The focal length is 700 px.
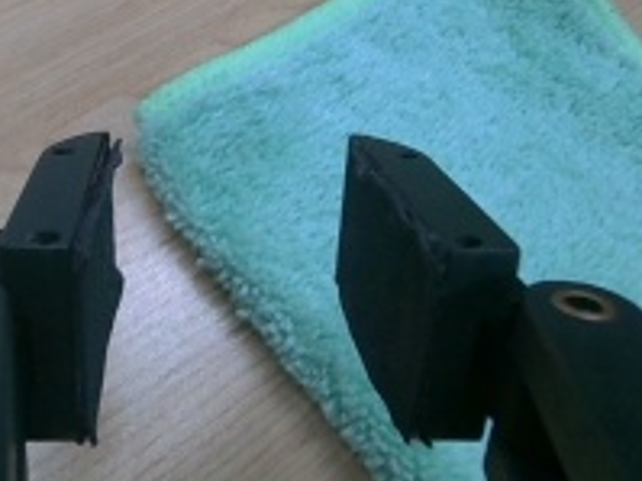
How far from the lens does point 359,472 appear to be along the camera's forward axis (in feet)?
0.48

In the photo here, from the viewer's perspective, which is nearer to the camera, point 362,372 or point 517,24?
point 362,372

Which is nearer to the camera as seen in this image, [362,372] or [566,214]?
[362,372]

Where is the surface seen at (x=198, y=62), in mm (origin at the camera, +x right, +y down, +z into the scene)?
(-31, -45, 175)

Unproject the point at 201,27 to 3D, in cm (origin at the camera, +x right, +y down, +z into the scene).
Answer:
(-3.1, -5.6, 18.0)

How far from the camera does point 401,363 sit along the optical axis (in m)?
0.09

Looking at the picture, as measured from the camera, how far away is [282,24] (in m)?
0.19

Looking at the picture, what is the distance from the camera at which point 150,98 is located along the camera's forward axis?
6.03 inches

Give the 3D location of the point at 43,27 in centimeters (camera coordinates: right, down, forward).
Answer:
(-7.0, -5.4, 16.6)

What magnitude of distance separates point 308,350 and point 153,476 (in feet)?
0.13

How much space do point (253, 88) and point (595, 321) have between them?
0.10 metres

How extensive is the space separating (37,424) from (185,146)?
0.286 feet

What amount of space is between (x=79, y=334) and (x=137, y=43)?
0.12 metres

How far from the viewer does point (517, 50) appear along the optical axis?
0.19 m

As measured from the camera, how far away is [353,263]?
0.10 m

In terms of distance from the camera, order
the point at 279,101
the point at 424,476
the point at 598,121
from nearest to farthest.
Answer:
1. the point at 424,476
2. the point at 279,101
3. the point at 598,121

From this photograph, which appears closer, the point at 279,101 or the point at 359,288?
the point at 359,288

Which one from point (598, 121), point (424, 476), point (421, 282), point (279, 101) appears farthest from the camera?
point (598, 121)

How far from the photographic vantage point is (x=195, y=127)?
153 mm

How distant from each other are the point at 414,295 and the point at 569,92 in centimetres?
12.7

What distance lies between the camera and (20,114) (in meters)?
0.15

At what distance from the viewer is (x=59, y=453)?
0.13 metres

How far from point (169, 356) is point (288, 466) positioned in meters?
0.03
